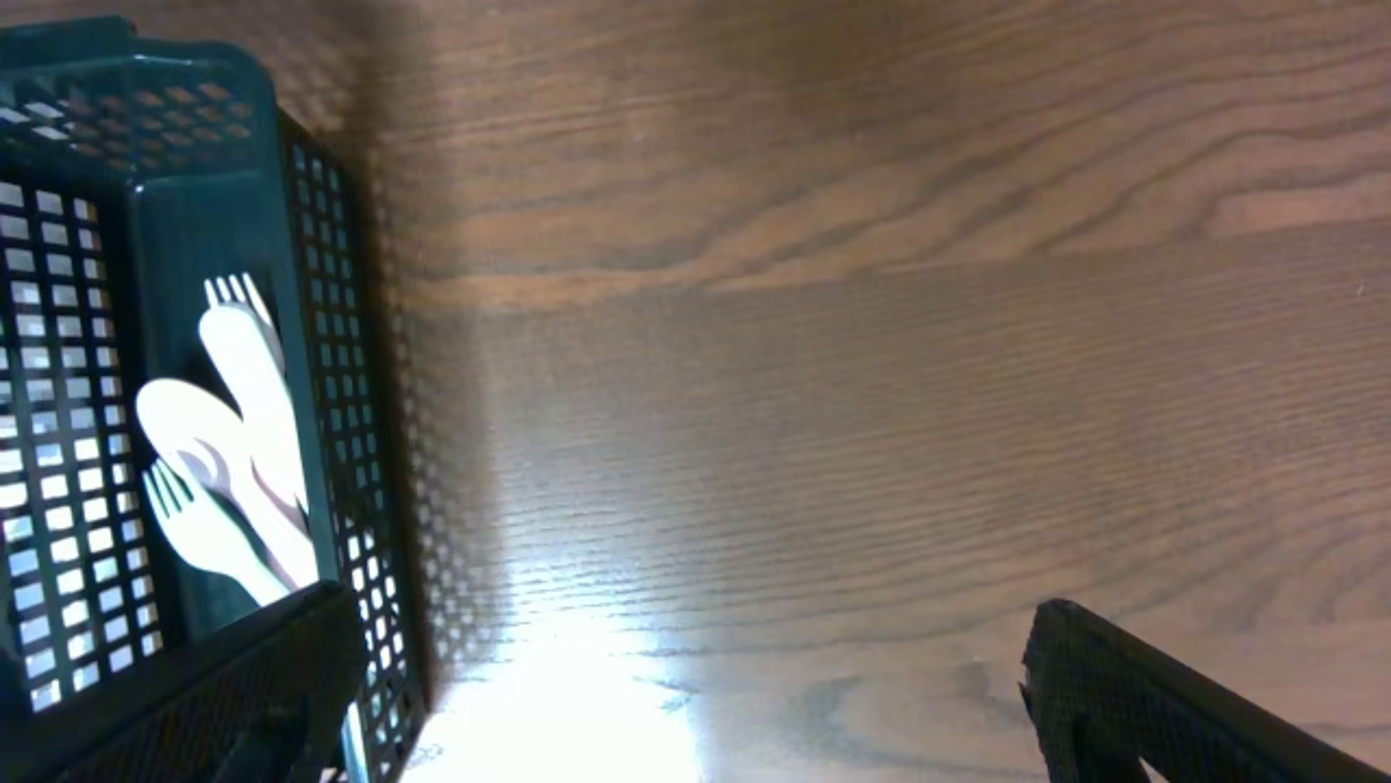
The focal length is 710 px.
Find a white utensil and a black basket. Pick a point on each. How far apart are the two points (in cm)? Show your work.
White utensil: at (205, 536), depth ~ 28.7 cm
Black basket: at (170, 188), depth ~ 30.7 cm
Difference across the image ~ 15.2 cm
Depth difference = 30.7 - 28.7 = 2.0 cm
Distance = sqrt(difference across the image**2 + depth difference**2) = sqrt(15.2**2 + 2.0**2) = 15.3 cm
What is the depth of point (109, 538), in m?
0.28
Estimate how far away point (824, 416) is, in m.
0.32
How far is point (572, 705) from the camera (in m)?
0.32
